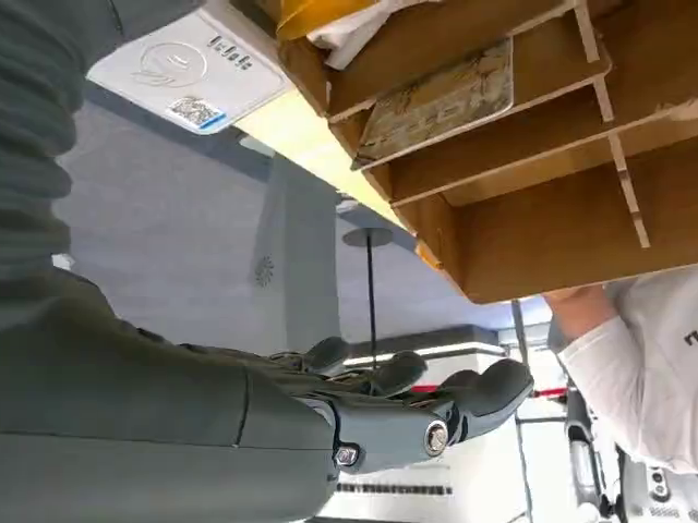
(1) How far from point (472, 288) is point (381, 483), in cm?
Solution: They're about 595.7 centimetres apart.
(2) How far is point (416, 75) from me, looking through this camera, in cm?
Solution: Estimated at 16.9 centimetres.
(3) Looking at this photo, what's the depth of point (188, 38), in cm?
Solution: About 21.8 centimetres.
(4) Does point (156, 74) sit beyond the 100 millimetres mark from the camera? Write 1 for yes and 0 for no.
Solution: 1
